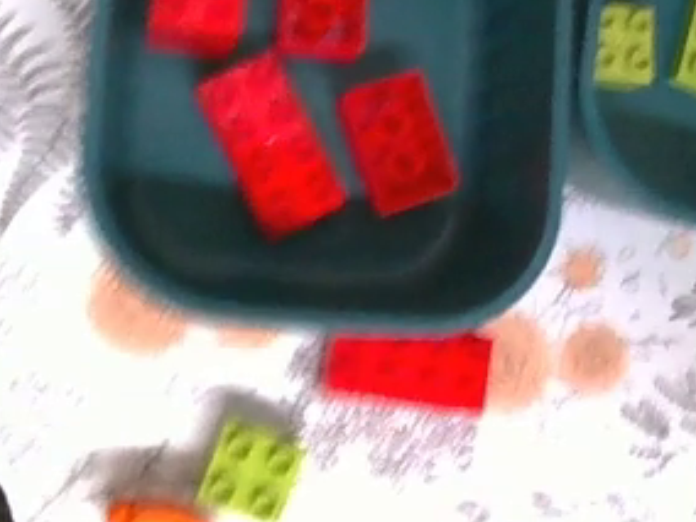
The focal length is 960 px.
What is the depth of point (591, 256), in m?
0.41
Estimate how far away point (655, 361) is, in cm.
41.1
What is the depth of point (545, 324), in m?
0.40
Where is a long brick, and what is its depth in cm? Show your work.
Position in the image: (408, 368)
Opposite edges: (318, 359), (489, 375)
Size in the image = sqrt((489 - 318)^2 + (375 - 359)^2) = 172 px
Physical size: about 6.7 cm
Depth = focal length * physical size / size in the image = 960 * 6.7 / 172 = 37.4 cm
